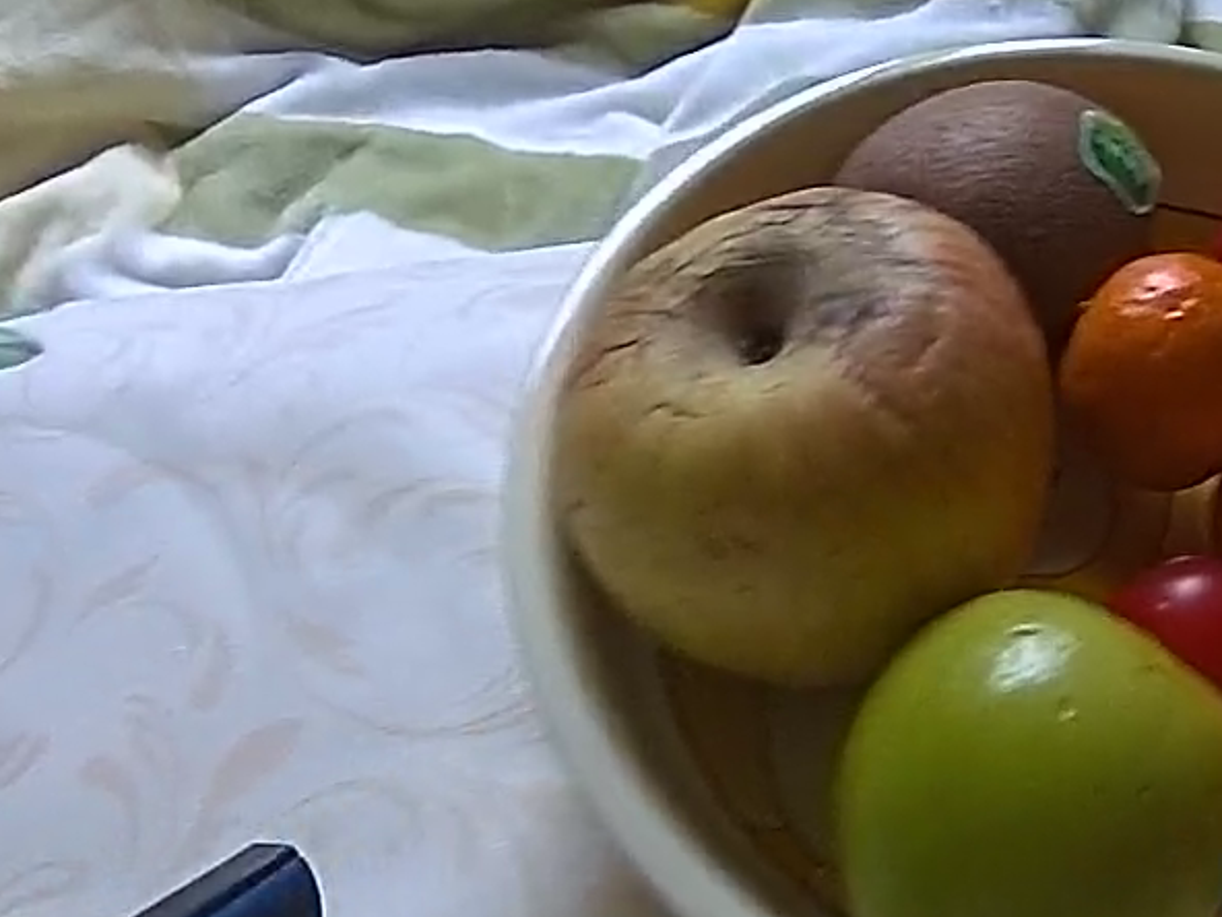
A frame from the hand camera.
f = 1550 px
> How wide must the gripper open to fit around the brownish apple near (812, 405)?
About 68 millimetres.
> Which of the two, the brownish apple near (812, 405) or the top orange near (1179, 350), is further from the camera?
The top orange.
> Camera distance of the kiwi near (1041, 172)?
About 242 millimetres.
